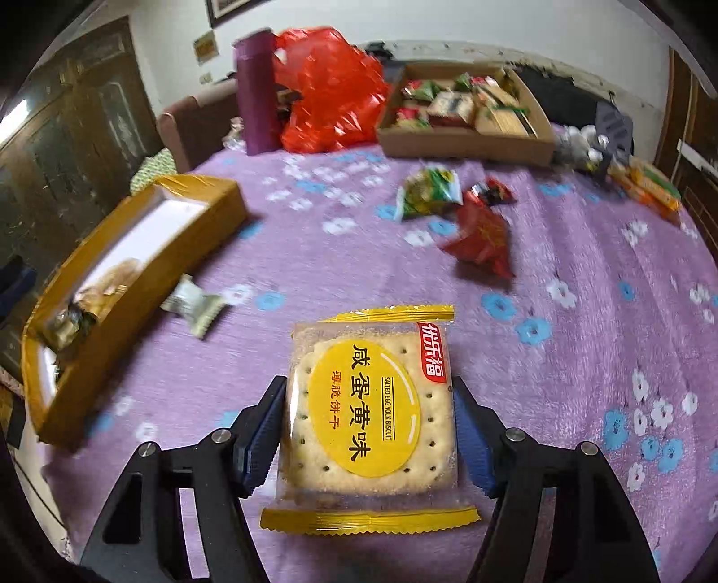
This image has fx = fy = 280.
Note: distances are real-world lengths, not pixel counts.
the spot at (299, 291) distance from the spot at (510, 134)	26.1 cm
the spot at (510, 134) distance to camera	21.7 cm
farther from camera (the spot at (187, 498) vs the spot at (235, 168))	the spot at (235, 168)
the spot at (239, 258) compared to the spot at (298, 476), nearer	the spot at (298, 476)
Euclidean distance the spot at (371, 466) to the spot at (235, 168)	42.4 cm
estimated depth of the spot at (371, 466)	8.7 cm
